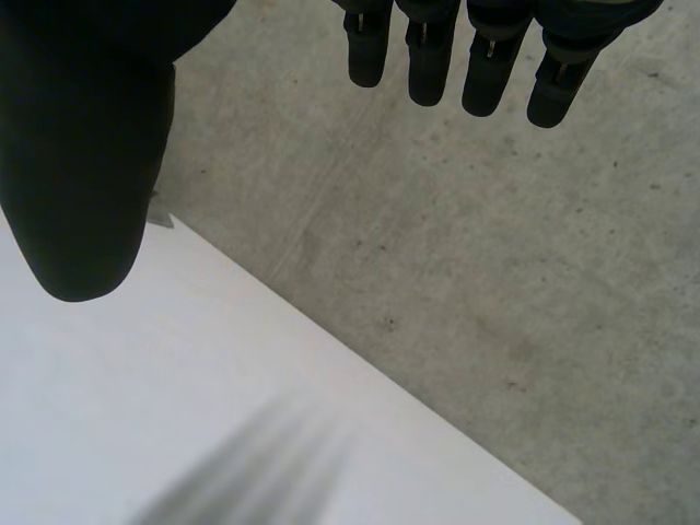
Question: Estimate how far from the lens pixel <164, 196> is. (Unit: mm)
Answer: 793 mm

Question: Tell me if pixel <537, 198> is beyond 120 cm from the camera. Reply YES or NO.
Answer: NO

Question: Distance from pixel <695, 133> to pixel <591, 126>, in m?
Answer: 0.123 m

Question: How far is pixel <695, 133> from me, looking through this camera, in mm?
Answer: 558 mm

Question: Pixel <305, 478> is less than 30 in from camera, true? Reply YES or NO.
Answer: YES

